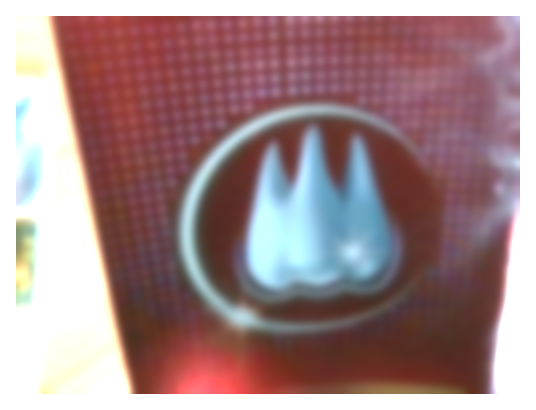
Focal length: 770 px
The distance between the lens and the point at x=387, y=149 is 8.8 cm.
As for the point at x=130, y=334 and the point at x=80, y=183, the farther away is the point at x=80, y=183.
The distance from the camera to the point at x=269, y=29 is 8.1 cm.
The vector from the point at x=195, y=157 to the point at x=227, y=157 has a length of 0.4 cm.
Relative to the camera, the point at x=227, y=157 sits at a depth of 8.8 cm.
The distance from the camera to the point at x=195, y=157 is 8.8 cm.
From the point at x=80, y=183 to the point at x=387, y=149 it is 40.1 cm.
